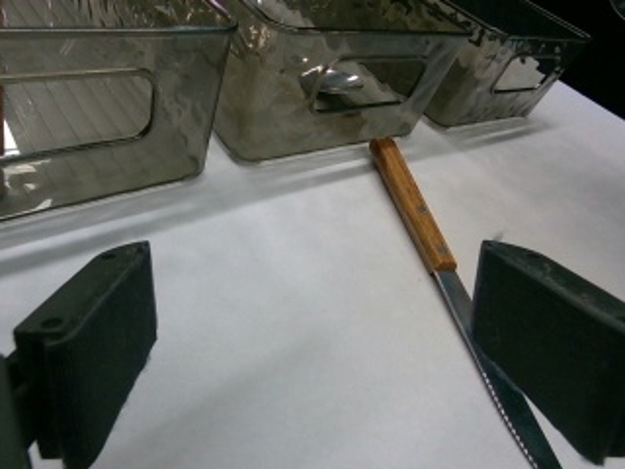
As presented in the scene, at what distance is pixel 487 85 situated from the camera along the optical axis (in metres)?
0.325

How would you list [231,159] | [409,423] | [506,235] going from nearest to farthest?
[409,423] → [231,159] → [506,235]

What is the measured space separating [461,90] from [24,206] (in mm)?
288

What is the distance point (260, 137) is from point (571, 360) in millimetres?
176

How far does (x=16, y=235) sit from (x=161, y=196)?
0.061 meters

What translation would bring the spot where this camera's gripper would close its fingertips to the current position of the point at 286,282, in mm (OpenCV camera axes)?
(-13, 13, 71)

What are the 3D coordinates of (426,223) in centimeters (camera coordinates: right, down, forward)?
(6.0, -0.6, 22.8)

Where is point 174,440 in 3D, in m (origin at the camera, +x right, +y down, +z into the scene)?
(-0.043, 0.063, 0.127)

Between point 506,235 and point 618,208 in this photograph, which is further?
point 618,208

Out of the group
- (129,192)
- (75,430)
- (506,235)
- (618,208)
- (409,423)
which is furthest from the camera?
(618,208)

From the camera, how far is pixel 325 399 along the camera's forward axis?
0.154 m

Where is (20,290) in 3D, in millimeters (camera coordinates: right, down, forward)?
(-103, 20, 142)

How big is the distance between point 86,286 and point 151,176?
12.6 centimetres

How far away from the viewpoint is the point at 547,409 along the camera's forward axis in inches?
3.19

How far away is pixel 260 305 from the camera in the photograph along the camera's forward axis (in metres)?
0.172

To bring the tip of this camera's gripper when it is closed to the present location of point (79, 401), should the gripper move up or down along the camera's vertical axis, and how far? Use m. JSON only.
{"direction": "down", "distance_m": 0.018}

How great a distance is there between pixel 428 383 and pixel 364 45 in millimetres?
160

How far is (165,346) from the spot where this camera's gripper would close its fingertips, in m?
0.070

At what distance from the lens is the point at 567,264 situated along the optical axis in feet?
0.877

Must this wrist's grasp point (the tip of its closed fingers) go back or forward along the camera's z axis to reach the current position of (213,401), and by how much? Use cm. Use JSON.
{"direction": "forward", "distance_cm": 2.5}

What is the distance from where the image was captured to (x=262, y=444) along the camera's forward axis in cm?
13.6

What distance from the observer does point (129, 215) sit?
0.593 ft

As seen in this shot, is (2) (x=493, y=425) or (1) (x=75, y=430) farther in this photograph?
(2) (x=493, y=425)

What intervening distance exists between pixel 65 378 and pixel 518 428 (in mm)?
171

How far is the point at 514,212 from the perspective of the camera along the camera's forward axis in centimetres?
29.1

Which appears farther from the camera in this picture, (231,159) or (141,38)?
(231,159)

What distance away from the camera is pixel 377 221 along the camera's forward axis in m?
0.236
